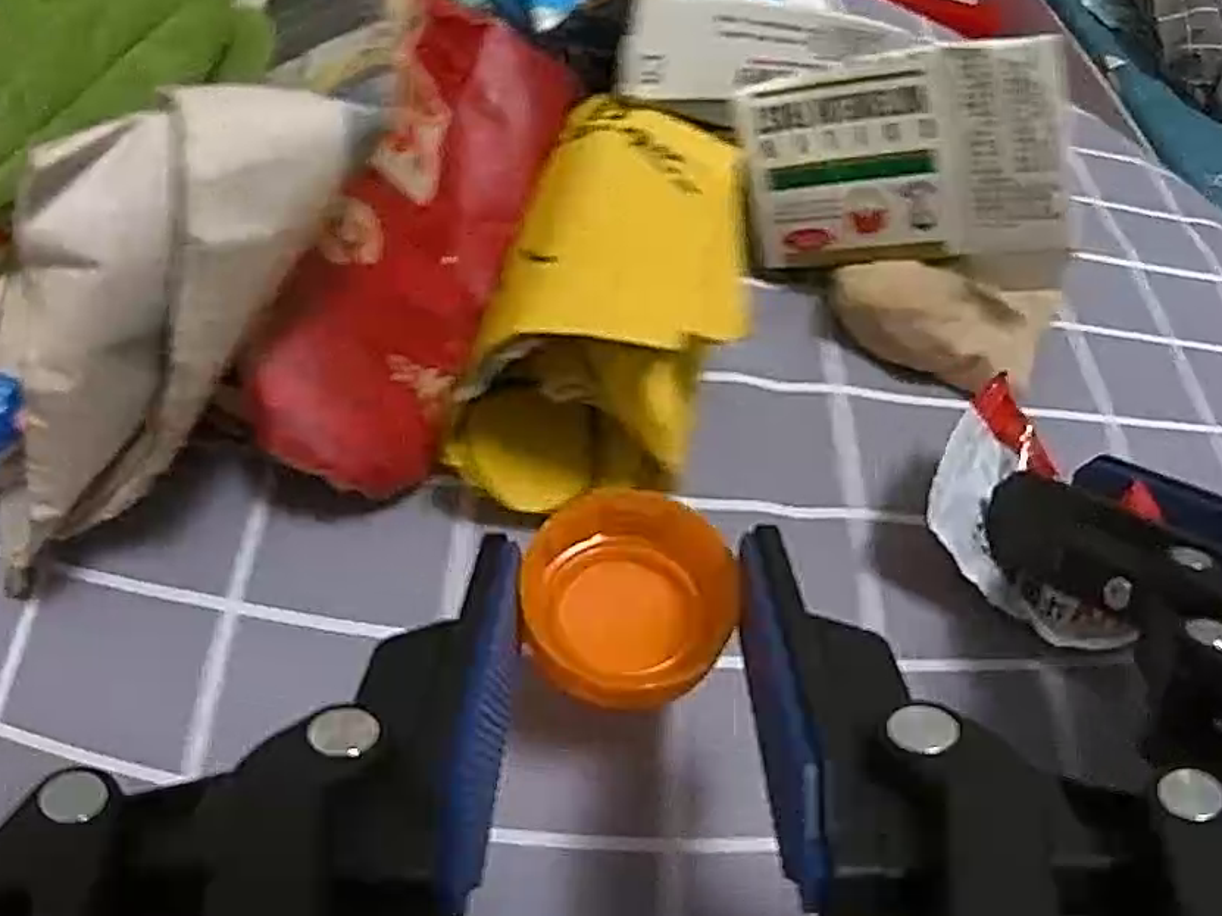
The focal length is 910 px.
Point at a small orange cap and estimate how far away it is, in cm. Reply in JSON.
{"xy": [628, 618], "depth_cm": 12.2}
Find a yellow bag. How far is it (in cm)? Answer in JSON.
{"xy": [618, 262], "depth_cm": 15.4}
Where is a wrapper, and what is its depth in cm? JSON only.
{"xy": [971, 468], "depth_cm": 16.7}
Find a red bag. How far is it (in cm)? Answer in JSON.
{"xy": [427, 262], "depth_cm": 18.1}
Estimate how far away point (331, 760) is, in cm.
7.4
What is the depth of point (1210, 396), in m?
0.218
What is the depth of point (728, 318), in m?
0.156
